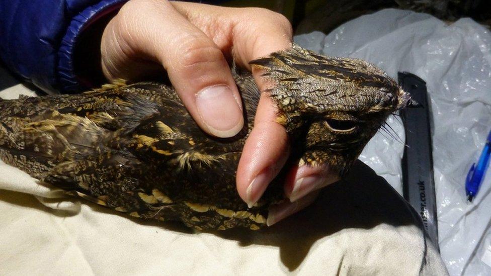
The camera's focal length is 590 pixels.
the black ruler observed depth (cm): 28.6
